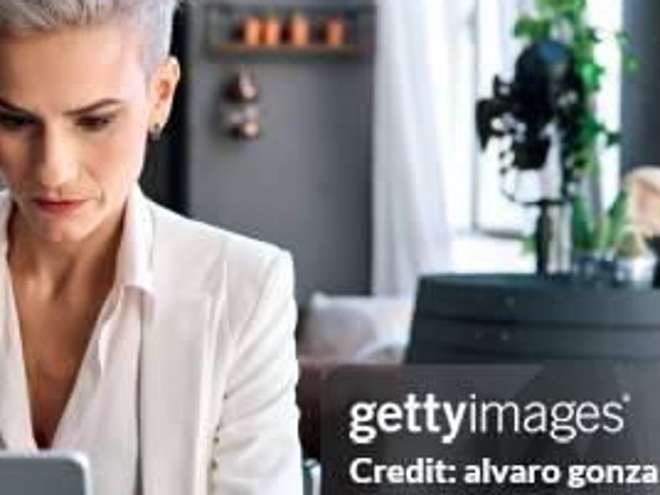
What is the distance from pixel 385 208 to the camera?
237 inches

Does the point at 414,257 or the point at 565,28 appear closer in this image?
the point at 565,28

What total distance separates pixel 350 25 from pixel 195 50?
65cm

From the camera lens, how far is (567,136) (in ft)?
9.71

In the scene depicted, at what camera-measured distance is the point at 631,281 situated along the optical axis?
7.43 ft

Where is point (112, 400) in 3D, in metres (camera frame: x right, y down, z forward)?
(-0.23, 0.16, 1.58)

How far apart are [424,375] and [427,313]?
10cm

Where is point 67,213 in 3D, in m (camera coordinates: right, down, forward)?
(-0.26, -0.04, 1.52)

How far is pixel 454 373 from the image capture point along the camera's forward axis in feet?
7.27

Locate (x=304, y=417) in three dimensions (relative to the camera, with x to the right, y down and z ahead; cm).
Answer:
(-5, 33, 299)

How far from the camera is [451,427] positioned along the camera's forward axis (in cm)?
227

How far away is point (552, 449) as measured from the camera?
6.98 feet

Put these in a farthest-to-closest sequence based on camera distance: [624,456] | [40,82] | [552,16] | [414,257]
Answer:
[414,257] > [552,16] > [624,456] > [40,82]

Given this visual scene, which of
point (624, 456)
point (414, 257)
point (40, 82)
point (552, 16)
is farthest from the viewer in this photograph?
point (414, 257)

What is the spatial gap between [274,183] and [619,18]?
9.35ft

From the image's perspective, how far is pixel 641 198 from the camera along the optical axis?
279 centimetres

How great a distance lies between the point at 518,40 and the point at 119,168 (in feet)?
9.15

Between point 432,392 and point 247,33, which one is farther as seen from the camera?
point 247,33

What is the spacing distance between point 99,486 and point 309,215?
192 inches

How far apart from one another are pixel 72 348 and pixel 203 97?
15.6ft

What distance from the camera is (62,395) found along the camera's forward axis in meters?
1.65

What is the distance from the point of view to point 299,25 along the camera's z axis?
629 centimetres

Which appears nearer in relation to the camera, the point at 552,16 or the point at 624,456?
the point at 624,456
